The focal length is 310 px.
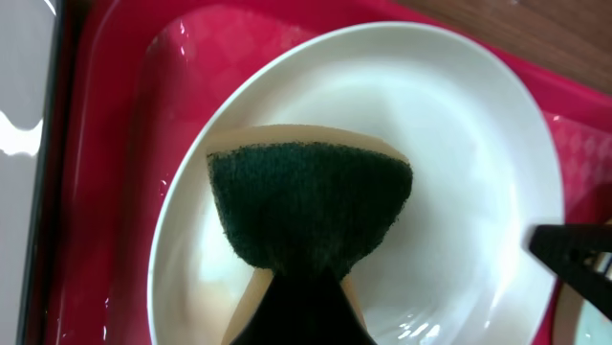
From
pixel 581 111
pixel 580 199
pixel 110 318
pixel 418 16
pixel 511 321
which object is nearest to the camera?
pixel 110 318

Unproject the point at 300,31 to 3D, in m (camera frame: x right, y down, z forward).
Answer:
(-0.003, -0.058, 0.126)

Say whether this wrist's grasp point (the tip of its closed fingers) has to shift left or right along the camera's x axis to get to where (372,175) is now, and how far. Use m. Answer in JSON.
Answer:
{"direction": "right", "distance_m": 0.019}

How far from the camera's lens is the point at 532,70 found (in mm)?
160

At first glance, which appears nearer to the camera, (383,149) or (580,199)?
(383,149)

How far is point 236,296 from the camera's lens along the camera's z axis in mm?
121

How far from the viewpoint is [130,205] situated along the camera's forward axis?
0.356 feet

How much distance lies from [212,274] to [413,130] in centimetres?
10.4

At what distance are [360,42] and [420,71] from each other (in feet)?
0.110

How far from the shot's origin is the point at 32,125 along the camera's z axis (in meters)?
0.095

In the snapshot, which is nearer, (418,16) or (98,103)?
(98,103)

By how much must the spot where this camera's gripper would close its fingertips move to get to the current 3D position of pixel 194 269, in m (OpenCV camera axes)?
(-0.041, 0.002, 0.020)

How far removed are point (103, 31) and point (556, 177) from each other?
0.195 m

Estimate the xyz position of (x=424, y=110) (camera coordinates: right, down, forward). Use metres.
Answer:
(0.052, -0.028, 0.139)

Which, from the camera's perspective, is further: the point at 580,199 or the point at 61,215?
the point at 580,199

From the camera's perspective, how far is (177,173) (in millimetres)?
107

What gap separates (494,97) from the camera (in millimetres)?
137

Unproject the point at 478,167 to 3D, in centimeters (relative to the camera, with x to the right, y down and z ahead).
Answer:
(8.6, -0.3, 15.4)

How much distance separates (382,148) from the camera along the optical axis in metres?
0.134

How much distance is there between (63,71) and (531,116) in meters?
0.184

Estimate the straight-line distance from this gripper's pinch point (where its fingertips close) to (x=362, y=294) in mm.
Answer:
58

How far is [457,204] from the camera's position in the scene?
0.154m

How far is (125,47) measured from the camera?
0.318 feet

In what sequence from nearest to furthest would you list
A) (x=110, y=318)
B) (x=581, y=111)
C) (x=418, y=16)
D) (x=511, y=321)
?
(x=110, y=318) → (x=418, y=16) → (x=511, y=321) → (x=581, y=111)

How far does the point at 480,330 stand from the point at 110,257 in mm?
182

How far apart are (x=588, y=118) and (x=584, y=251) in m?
0.110

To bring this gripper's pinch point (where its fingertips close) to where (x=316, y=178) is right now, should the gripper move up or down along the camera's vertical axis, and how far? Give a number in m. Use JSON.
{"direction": "up", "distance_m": 0.032}
